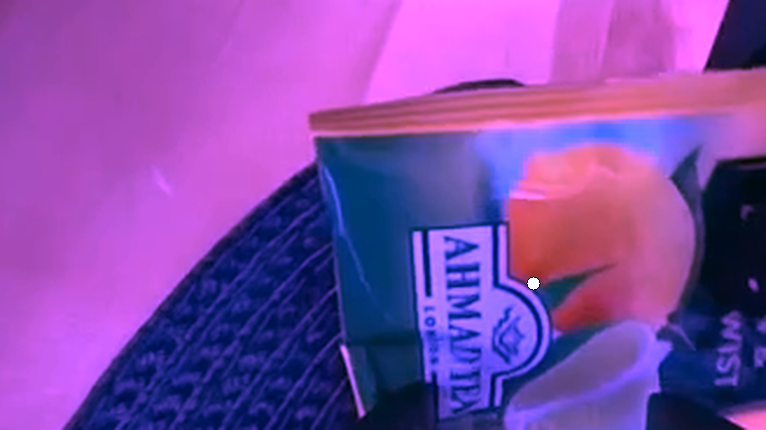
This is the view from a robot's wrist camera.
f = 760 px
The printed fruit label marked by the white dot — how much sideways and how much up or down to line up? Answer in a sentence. The move is 3 mm to the left and 22 mm up.
